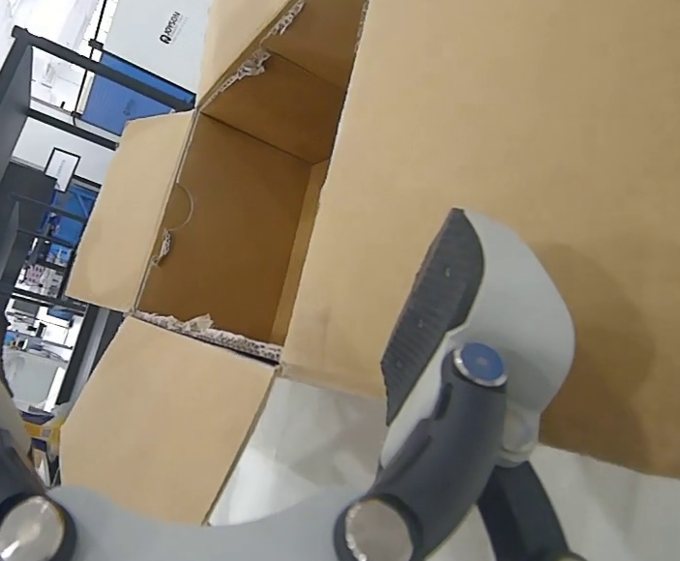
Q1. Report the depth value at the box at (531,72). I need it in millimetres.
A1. 145

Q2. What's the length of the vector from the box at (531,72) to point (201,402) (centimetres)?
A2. 18.2

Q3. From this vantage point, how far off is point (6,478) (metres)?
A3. 0.061

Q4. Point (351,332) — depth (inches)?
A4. 6.7

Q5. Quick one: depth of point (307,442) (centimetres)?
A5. 42.7

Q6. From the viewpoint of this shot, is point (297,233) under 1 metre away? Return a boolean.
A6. true

